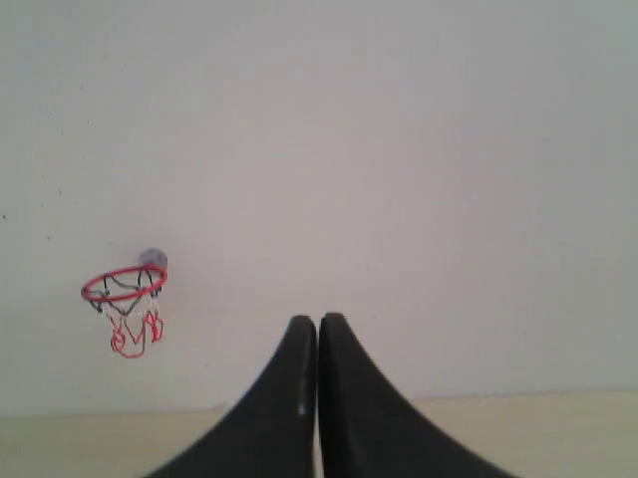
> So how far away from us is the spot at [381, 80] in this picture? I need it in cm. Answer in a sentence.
In camera coordinates, the spot at [381, 80] has a depth of 61.9 cm.
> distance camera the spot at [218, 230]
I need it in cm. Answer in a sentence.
Measured from the camera, the spot at [218, 230] is 68.1 cm away.
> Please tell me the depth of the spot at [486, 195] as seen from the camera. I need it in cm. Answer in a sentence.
In camera coordinates, the spot at [486, 195] has a depth of 63.6 cm.
